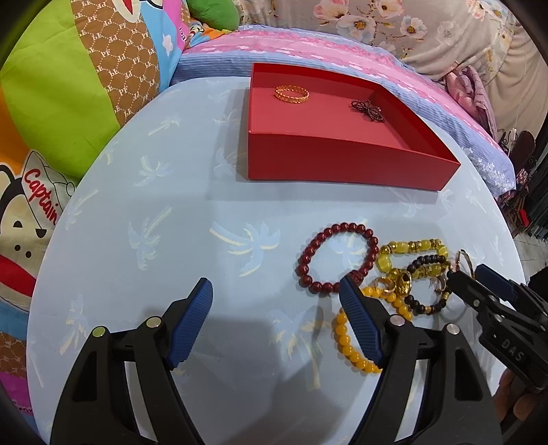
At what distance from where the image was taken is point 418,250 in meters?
0.155

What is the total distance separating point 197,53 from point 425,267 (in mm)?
587

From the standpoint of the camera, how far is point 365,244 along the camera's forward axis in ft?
0.516

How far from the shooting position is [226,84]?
12.50 inches

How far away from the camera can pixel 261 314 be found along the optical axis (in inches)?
4.82

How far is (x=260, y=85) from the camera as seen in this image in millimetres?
303

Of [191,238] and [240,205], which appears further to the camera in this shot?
[240,205]

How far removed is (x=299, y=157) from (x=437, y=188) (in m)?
0.186

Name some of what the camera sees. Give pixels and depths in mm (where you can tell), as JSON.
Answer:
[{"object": "orange-yellow bracelet", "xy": [344, 339]}, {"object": "red tray", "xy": [342, 161], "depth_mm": 166}, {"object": "table", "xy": [171, 240], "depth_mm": 143}, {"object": "dark red bead bracelet", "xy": [308, 260]}, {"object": "dark beaded ornament", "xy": [367, 110], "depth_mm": 291}, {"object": "gold ring", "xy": [291, 93]}]

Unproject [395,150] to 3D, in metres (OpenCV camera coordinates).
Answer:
(0.105, -0.062, 0.154)

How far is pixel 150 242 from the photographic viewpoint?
0.457 ft

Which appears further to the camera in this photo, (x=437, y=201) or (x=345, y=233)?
(x=437, y=201)

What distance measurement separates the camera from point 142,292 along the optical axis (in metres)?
0.118

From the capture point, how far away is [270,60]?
360 millimetres

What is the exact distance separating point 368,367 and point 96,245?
226 mm

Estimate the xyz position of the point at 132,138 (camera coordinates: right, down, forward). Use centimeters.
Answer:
(-18.2, -10.8, 21.0)

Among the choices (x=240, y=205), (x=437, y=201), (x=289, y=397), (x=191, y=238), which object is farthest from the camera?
(x=437, y=201)

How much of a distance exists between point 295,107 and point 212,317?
0.280 m
